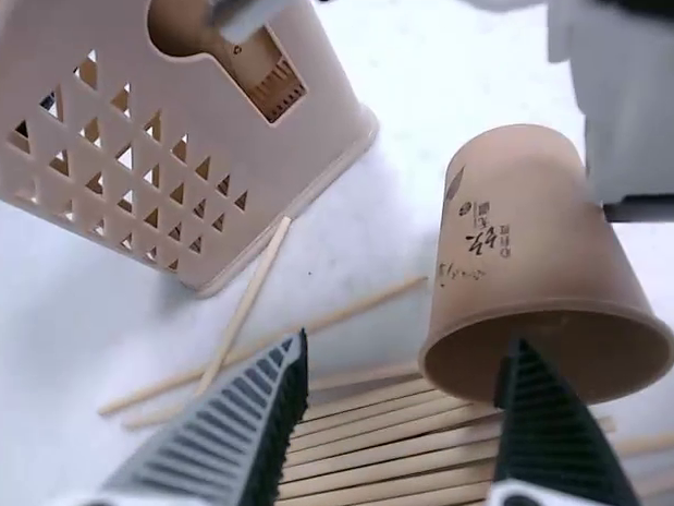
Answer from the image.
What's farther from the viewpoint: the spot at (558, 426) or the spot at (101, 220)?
the spot at (101, 220)

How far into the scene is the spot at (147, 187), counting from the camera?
roughly 21.1 cm

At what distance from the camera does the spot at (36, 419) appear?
roughly 27.2 cm

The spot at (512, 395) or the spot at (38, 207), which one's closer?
the spot at (512, 395)

